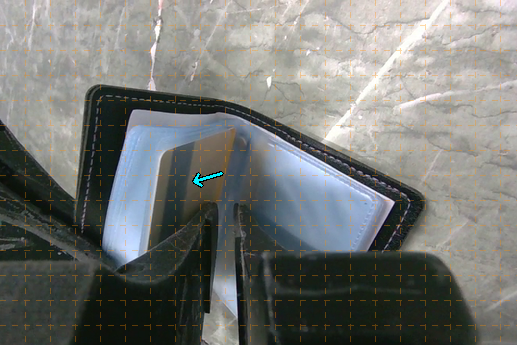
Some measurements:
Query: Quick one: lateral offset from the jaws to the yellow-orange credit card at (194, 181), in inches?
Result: left 0.5
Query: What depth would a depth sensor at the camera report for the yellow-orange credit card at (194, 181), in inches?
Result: 5.2
